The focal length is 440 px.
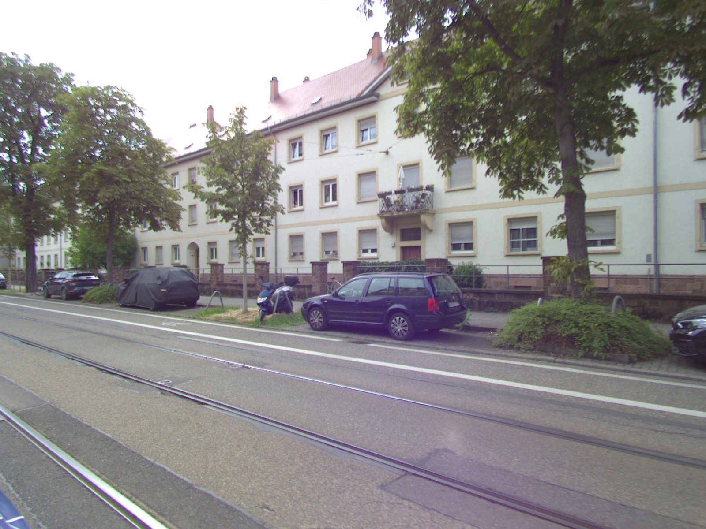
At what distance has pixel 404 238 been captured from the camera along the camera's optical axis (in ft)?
75.3

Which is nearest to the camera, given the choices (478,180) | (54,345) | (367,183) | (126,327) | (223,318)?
(54,345)

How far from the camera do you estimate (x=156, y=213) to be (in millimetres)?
21782

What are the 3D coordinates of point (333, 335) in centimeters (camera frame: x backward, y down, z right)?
(-1101, 172, -50)

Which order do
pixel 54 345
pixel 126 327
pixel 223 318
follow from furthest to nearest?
pixel 223 318, pixel 126 327, pixel 54 345

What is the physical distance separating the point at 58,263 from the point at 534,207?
56.1m

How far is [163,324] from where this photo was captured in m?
13.1

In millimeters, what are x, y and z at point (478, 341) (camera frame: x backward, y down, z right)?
(-9747, 1627, 2730)

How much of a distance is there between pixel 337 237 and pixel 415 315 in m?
15.9

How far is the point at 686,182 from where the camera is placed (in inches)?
613

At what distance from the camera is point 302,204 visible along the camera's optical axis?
1076 inches

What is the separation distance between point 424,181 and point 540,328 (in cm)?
1422

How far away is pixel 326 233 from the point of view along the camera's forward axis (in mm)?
25561

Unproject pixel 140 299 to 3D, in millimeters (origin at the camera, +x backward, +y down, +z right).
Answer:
(-17451, 1397, -8669)

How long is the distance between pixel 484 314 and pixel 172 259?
29.9 m

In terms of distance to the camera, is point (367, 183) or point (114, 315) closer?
point (114, 315)

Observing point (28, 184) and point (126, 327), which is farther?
point (28, 184)

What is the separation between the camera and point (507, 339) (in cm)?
854

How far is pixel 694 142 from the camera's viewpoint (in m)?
15.4

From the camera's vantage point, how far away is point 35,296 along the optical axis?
26082 millimetres

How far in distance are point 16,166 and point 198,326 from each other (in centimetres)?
2363

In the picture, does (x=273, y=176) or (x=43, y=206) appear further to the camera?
(x=43, y=206)

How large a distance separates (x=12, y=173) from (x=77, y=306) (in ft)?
43.3
